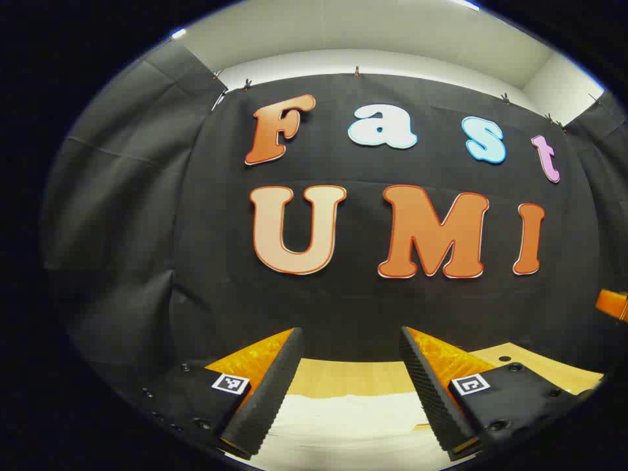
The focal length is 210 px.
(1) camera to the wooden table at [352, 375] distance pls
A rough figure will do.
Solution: 58 cm
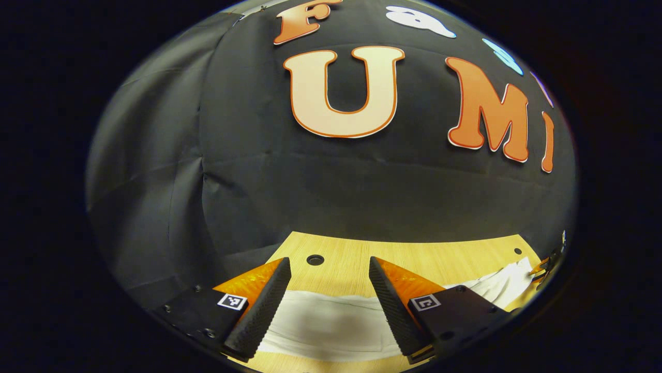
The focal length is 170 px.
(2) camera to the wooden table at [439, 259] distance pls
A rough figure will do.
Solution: 43 cm
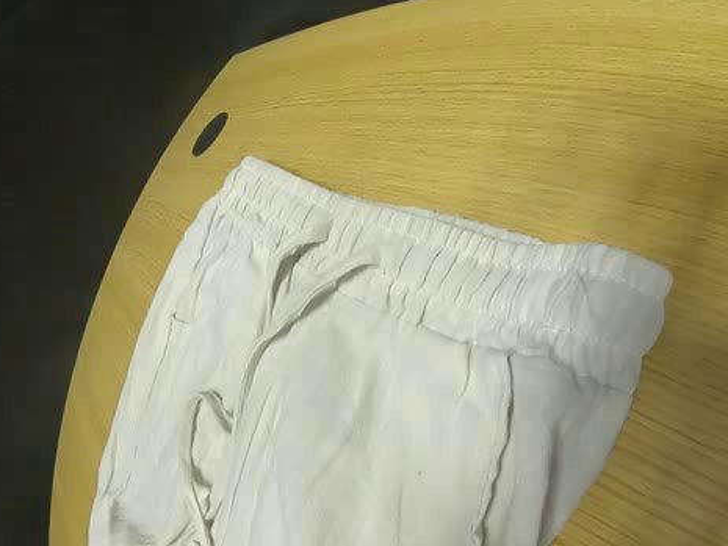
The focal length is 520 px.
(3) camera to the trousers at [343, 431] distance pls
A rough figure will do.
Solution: 19 cm
